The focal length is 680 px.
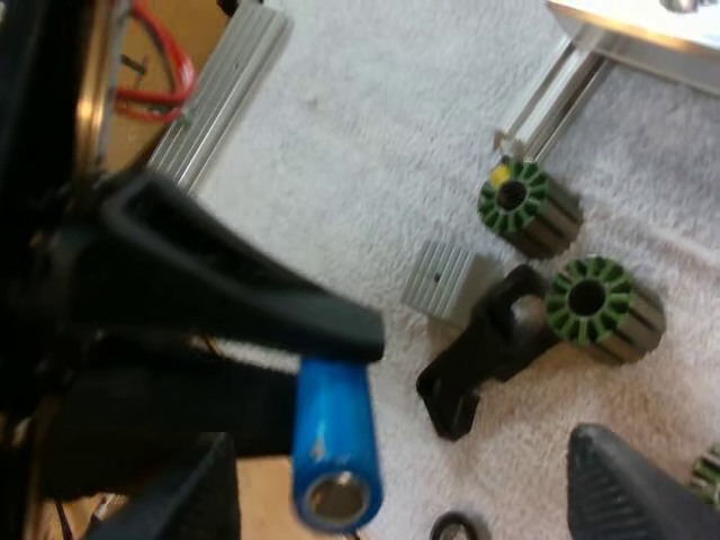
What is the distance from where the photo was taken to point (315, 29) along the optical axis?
58.0 centimetres

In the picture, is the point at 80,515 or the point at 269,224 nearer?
the point at 269,224

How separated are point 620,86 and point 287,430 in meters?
0.287

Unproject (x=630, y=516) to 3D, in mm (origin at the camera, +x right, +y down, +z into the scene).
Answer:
(34, 31, 91)

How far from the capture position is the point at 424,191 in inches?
17.10

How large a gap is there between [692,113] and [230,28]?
45.4 cm

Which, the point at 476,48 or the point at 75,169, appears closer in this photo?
the point at 75,169

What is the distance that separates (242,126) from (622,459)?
21.73 inches

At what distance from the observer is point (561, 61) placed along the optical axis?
36.9 cm

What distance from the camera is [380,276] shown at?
0.435 m

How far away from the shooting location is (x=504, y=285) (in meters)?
0.347

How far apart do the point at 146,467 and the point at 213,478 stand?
0.217 ft

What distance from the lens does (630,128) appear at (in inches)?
13.89

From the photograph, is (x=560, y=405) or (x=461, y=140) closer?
(x=560, y=405)

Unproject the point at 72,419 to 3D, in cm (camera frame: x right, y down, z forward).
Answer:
(-6.6, 3.1, 15.4)

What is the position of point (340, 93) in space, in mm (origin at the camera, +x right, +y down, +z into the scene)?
(-22, -143, 527)

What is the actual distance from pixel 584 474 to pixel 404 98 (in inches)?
15.78

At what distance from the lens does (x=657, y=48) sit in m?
0.306

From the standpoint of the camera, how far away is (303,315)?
0.161 meters

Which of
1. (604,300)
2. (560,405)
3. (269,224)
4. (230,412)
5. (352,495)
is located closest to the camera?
(352,495)

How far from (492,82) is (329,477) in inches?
13.51

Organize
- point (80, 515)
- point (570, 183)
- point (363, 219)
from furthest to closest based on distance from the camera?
point (80, 515)
point (363, 219)
point (570, 183)

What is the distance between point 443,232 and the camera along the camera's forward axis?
1.351ft
